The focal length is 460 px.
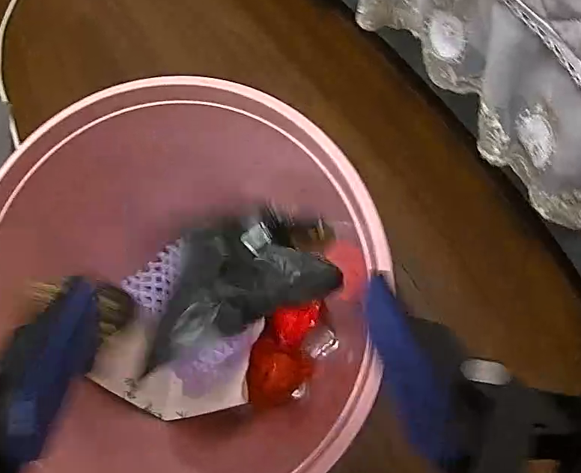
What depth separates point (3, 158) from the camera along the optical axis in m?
0.333

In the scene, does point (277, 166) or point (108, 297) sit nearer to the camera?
point (277, 166)

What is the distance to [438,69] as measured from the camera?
0.342 m

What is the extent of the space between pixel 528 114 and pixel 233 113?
0.651 feet

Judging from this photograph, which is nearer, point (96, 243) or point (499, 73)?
point (499, 73)

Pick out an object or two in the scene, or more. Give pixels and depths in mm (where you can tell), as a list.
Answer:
- crumpled black bag (251, 276)
- red wrapper (289, 358): 381 mm

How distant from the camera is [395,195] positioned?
1.607ft

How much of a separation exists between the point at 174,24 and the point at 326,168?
1.626ft

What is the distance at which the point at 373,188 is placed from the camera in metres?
0.495

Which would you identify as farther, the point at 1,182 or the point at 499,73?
the point at 499,73

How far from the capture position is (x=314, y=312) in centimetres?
38.4

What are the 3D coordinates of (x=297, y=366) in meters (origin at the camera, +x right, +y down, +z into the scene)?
(0.008, 0.112, 0.386)

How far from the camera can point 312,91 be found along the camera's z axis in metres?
0.536

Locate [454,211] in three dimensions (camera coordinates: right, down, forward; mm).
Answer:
(177, -22, 475)

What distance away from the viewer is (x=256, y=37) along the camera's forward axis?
569 mm

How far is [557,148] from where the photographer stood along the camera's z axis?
10.36 inches

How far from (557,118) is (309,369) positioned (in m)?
0.279

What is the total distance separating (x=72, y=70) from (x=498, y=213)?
61.2cm
